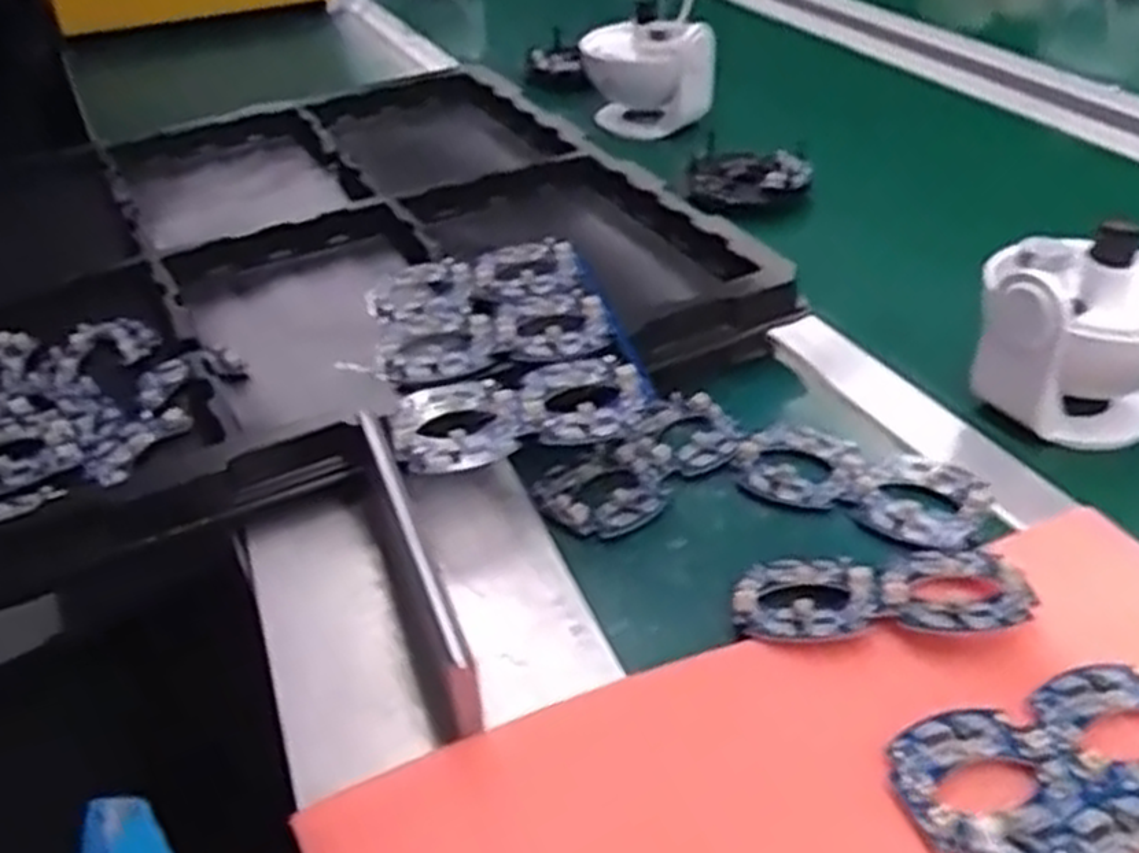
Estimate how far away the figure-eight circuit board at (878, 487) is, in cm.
55.2
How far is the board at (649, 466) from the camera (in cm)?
56.7
